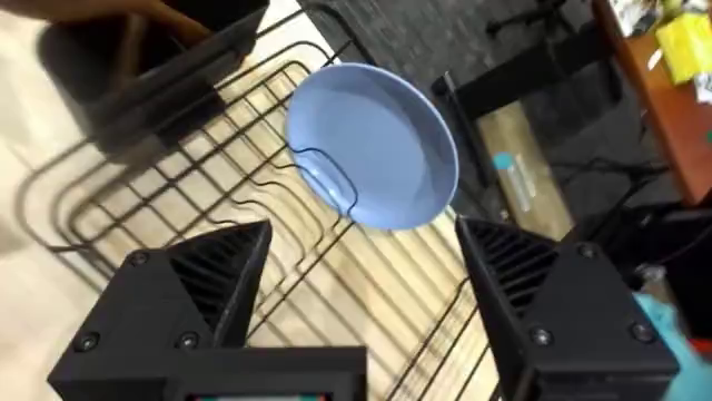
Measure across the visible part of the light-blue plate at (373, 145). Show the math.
Actual size ≈ 17.7 cm
Edges: (305, 78), (439, 213)
Size in the image = √((439 - 305)² + (213 - 78)²) = 190 px
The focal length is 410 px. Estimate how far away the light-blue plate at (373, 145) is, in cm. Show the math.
Distance from the camera = focal length · actual size / size in the image = 410 · 17.7 / 190 = 38.2 cm
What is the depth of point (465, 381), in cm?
49.4
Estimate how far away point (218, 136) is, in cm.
40.2
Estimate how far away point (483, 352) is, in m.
0.515
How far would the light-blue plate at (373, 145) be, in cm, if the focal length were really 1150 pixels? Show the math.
Distance from the camera = focal length · actual size / size in the image = 1150 · 17.7 / 190 = 107.1 cm
